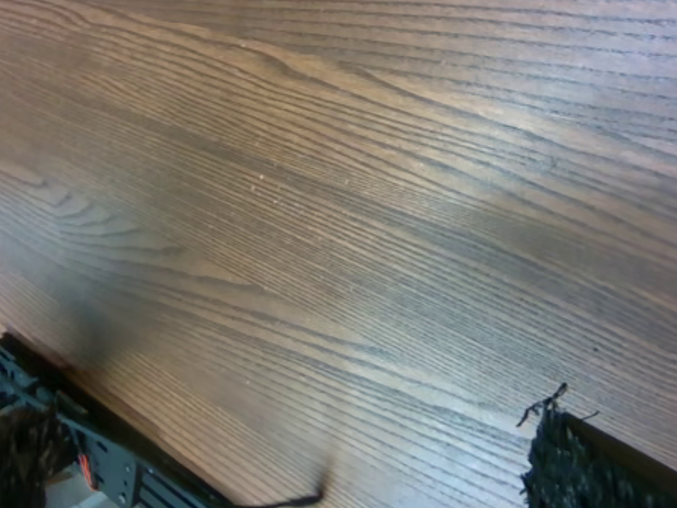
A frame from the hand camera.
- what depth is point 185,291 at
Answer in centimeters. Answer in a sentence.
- The estimated depth of point 185,291 from the camera is 39.4cm.
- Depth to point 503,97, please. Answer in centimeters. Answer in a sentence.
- From the lens, point 503,97 is about 26.0cm away.
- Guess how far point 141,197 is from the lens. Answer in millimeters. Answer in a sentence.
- In camera coordinates, point 141,197 has a depth of 394mm.
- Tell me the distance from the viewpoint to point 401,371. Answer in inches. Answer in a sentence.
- The camera sees point 401,371 at a depth of 12.6in.
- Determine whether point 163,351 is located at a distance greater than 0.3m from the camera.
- Yes
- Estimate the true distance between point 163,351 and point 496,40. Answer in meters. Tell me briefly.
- Straight-line distance, point 163,351 to point 496,40: 0.347m.
